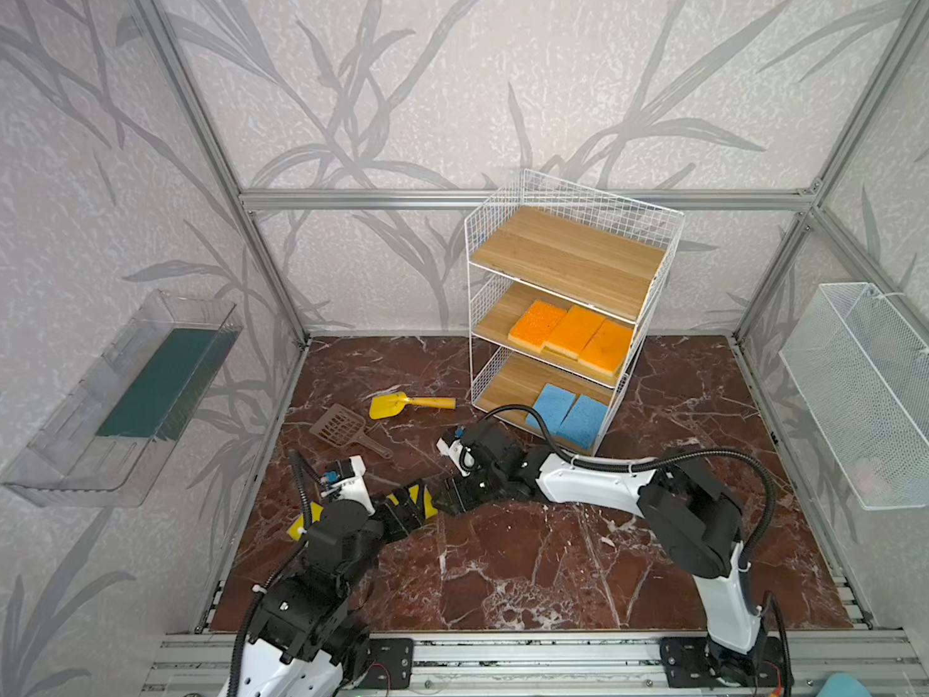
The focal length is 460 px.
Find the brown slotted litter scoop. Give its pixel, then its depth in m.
(339, 425), 1.054 m
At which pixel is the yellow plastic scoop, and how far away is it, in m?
(387, 404), 1.077 m
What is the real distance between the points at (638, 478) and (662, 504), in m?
0.05
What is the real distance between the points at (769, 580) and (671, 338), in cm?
61.6
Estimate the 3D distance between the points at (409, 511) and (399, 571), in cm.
24.3
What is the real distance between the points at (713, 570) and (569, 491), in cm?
19.8
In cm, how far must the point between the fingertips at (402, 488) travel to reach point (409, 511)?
9.8
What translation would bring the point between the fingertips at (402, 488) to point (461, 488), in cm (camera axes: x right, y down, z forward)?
9.5, 0.5, 2.5
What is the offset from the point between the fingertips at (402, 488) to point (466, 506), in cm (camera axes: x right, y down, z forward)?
10.6, 3.6, 1.8
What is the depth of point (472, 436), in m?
0.74
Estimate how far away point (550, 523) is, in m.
0.91
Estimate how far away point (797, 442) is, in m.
1.07
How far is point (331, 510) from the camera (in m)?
0.57
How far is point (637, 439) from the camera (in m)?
1.04
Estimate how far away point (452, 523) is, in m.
0.91
